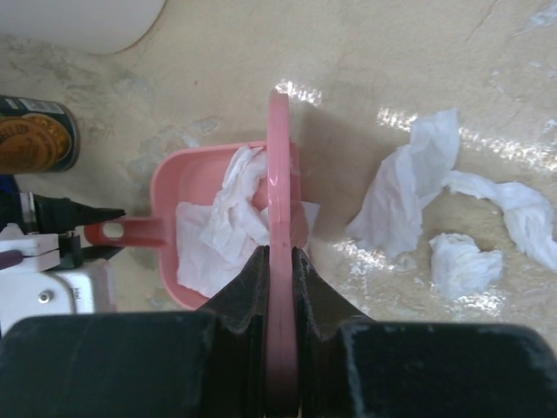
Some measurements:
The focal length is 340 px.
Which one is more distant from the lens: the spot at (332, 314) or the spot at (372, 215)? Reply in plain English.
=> My answer is the spot at (372, 215).
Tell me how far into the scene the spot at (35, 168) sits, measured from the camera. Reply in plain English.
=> I'd estimate 0.325 m.
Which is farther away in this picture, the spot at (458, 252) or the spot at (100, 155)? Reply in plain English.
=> The spot at (100, 155) is further away.
